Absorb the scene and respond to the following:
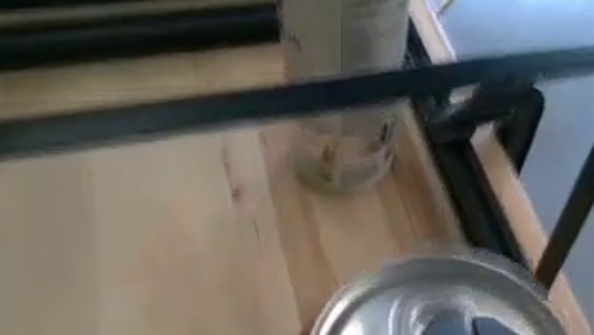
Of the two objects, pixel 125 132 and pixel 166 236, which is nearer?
pixel 125 132

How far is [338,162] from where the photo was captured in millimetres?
322

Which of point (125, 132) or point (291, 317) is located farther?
point (291, 317)

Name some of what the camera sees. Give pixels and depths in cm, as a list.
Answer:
- pale tall can [345, 31]: 25.4 cm

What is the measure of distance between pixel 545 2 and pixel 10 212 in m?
1.841

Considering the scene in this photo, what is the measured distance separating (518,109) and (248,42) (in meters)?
0.180

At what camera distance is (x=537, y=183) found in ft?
4.681

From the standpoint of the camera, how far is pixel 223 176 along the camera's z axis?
14.02 inches

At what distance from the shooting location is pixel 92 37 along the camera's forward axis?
40.5cm

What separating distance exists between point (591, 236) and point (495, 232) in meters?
1.174

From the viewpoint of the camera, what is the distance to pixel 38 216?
34.2cm

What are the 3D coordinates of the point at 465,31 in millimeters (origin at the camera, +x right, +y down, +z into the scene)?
(489, -394, 1769)

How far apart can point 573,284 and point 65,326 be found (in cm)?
119.6

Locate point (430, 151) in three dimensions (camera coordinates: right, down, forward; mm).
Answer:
(80, -10, 361)

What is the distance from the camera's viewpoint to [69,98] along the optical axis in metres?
0.395

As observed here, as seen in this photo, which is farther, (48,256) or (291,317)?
(48,256)

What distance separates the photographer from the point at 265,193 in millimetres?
348

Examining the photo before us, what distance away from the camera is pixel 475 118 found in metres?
0.341
